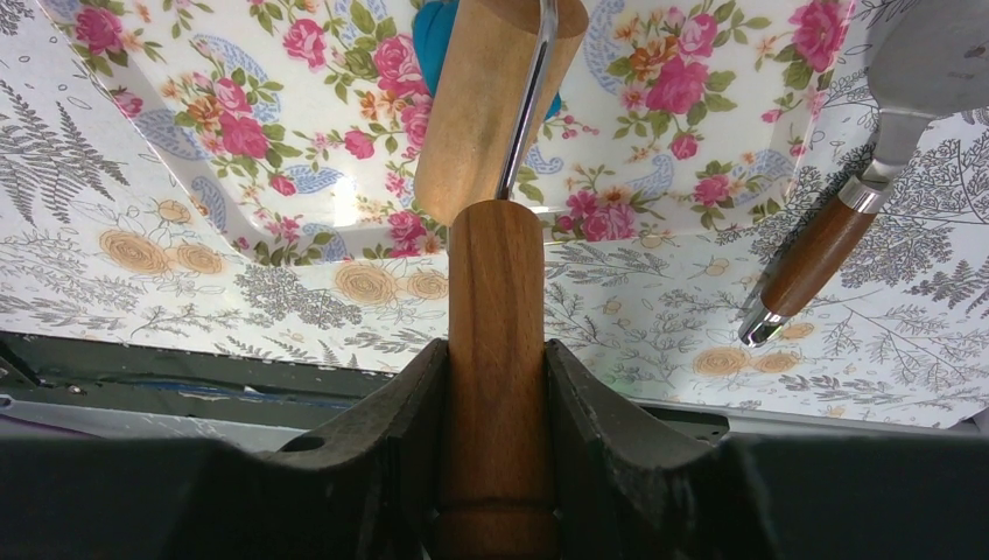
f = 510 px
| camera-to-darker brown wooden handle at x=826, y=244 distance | 253 millimetres |
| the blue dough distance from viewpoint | 190 millimetres |
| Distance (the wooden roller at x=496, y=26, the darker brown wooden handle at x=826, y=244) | 205 millimetres |
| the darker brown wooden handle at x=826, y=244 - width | 25 millimetres |
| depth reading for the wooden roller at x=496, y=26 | 147 millimetres |
